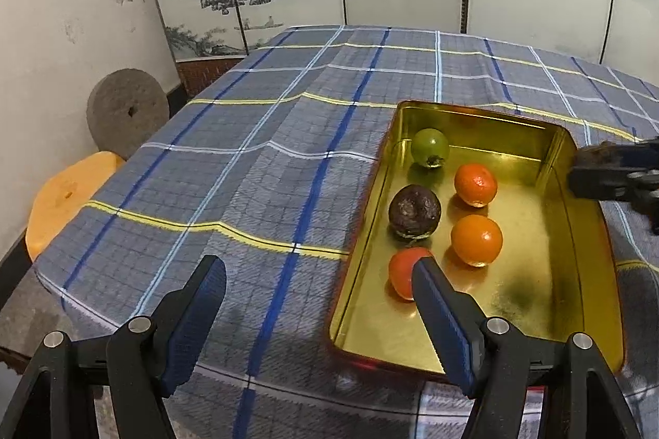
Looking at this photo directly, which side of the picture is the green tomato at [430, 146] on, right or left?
right
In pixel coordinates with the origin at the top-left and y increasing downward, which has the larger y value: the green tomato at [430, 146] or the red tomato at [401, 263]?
the red tomato
